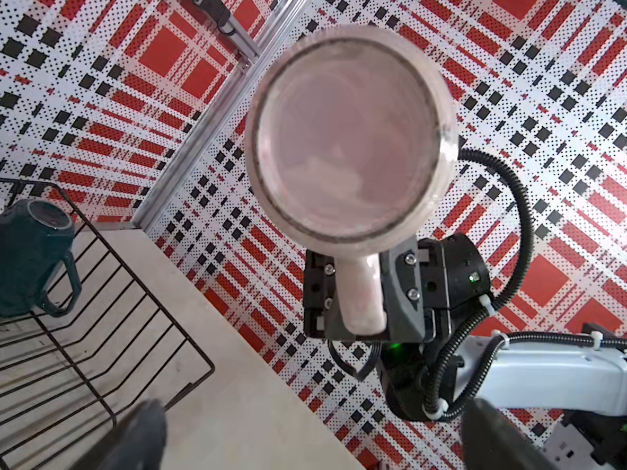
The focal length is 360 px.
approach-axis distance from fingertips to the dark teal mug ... 26.7 centimetres
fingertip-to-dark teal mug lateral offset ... left: 31.5 centimetres
